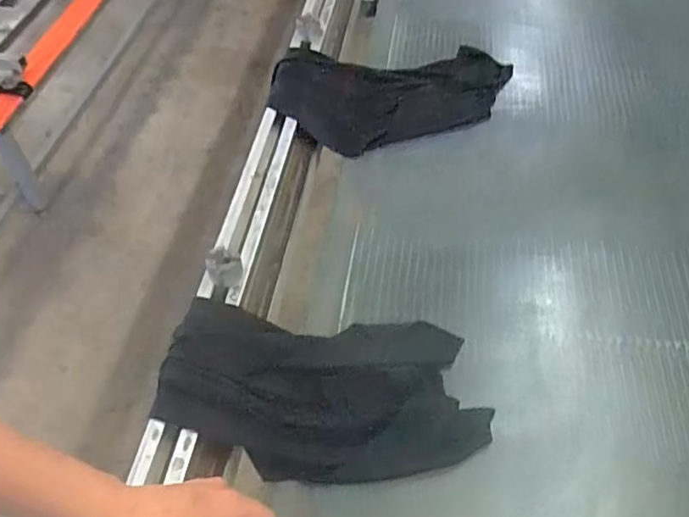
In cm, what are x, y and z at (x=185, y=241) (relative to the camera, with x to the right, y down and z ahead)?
(-46.6, -5.1, 178.0)

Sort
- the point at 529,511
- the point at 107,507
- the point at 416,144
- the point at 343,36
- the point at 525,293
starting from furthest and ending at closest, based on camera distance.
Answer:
1. the point at 343,36
2. the point at 416,144
3. the point at 525,293
4. the point at 529,511
5. the point at 107,507

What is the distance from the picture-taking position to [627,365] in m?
0.654

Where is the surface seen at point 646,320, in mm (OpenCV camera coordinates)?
(341, 70, 694)

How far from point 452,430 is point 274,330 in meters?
0.213

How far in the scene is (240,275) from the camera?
677 mm

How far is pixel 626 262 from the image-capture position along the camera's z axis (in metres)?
0.753

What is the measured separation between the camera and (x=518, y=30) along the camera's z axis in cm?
107.2

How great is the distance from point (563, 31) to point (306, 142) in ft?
1.819

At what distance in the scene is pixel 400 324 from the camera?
2.216 feet

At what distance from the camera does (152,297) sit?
5.489 ft

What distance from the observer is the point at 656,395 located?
2.073 feet

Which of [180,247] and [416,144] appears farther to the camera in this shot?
[180,247]

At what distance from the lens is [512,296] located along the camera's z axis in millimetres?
713

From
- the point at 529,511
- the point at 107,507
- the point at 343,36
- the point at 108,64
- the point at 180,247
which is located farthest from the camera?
the point at 108,64

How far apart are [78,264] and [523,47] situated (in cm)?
133.6

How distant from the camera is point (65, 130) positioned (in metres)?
2.031

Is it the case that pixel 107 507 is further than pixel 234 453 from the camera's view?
No

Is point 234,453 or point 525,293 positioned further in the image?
point 525,293

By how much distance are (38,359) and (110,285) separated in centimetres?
26.3

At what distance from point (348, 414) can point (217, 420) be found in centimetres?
12.9

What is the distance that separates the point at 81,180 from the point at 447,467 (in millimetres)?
1765

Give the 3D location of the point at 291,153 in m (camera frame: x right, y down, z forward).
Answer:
(-0.075, -0.149, 0.870)
